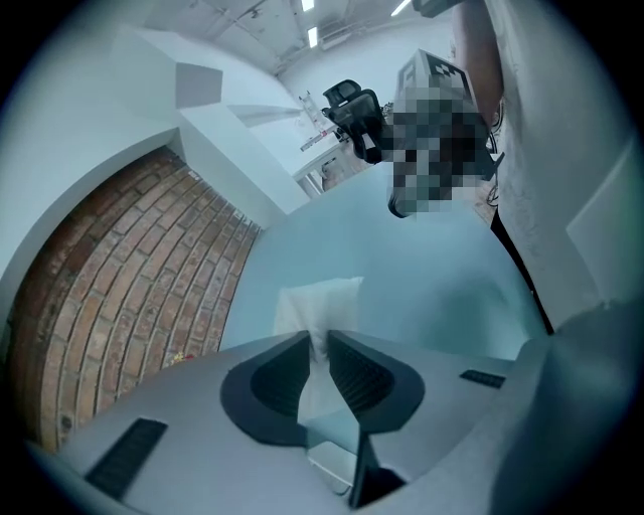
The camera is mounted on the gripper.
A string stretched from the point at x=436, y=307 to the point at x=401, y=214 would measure 15.2 centimetres.
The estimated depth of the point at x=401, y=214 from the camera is 14.9 centimetres.
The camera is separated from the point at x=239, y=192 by 68.3 centimetres.
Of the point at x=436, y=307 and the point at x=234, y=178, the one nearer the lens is the point at x=436, y=307.
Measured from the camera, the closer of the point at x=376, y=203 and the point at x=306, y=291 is the point at x=306, y=291.
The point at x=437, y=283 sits 20.4 centimetres from the camera.
